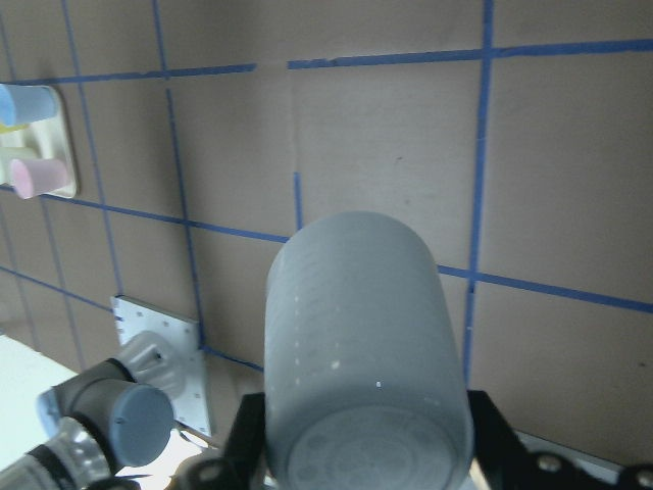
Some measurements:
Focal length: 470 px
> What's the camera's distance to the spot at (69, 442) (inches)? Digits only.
25.6
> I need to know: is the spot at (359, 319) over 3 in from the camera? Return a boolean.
true
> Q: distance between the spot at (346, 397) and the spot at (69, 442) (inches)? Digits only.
26.8
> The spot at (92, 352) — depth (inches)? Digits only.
45.3
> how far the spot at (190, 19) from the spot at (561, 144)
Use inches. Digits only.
20.5
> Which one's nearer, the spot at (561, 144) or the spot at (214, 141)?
spot at (561, 144)
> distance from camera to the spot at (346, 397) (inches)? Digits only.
4.8
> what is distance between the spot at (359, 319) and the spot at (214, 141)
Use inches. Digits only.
24.9
